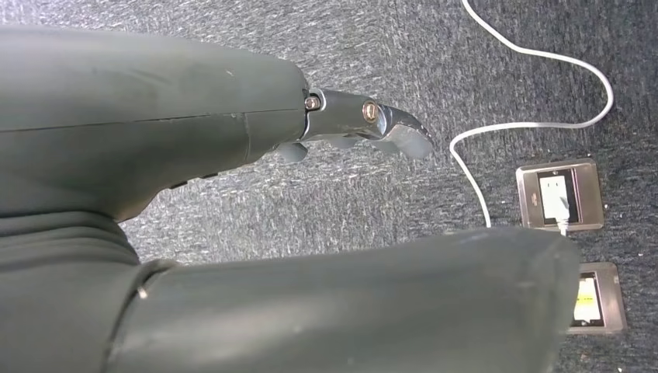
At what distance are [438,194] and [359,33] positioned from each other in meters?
0.344

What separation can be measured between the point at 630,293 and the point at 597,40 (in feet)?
1.342

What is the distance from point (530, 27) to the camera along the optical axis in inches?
21.79

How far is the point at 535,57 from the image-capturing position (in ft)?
1.819

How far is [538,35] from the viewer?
55.0cm

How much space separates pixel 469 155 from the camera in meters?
0.595

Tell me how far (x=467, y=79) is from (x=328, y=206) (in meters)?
0.353

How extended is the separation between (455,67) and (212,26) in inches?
21.47

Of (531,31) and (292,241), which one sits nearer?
(531,31)

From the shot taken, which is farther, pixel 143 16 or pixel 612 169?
pixel 143 16

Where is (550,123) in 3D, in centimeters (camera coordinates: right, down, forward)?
(33.0, -10.0, 49.8)

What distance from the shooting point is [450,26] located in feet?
1.948

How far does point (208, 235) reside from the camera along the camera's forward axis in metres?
0.806

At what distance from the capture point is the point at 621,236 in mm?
531

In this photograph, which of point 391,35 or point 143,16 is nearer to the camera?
point 391,35

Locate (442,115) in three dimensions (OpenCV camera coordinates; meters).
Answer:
(0.203, -0.135, 0.606)

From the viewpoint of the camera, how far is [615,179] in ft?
1.735

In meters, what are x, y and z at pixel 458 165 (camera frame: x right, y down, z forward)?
(0.231, -0.043, 0.602)

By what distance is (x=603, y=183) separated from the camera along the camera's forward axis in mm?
534

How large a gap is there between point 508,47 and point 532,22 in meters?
0.052

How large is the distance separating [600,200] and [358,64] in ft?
1.563
